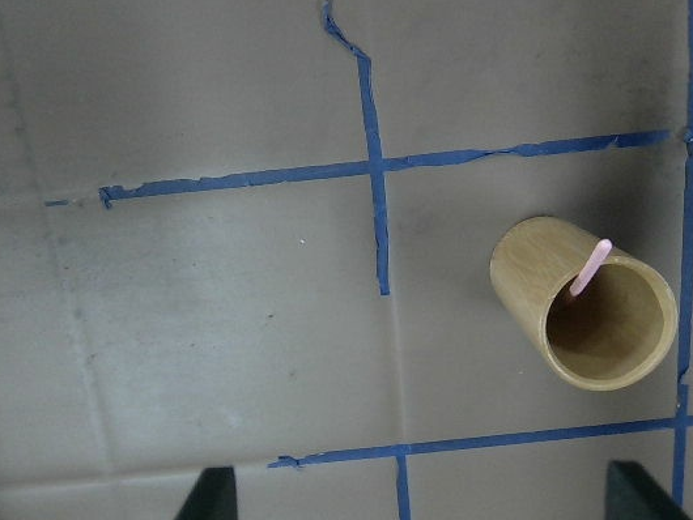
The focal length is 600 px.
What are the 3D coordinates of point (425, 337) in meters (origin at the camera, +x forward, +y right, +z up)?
(0.486, 0.064, -0.063)

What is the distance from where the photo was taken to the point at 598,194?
45.2cm

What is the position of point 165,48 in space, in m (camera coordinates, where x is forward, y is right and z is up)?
(0.435, -0.129, 0.150)

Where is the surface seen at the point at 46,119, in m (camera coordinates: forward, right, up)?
(0.451, -0.219, 0.103)

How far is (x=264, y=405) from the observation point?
50.5cm

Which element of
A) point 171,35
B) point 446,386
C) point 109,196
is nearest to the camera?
point 171,35

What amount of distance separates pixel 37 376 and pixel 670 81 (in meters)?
0.543

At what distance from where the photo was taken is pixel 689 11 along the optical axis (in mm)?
416

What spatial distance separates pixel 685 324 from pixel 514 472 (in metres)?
0.188

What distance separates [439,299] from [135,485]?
30.6 centimetres

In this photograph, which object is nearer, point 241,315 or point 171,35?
point 171,35

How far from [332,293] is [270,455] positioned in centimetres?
15.4

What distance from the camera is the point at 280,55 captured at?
1.423 feet

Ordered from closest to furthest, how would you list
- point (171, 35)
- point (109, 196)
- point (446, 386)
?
point (171, 35)
point (109, 196)
point (446, 386)

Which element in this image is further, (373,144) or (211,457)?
(211,457)

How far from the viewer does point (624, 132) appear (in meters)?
0.439

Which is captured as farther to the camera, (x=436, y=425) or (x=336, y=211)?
(x=436, y=425)

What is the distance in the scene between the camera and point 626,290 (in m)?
0.393

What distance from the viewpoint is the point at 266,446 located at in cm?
51.5

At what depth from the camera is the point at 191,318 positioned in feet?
1.599

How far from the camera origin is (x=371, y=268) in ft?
1.550

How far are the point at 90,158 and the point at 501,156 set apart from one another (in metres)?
0.305

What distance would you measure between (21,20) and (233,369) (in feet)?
0.979
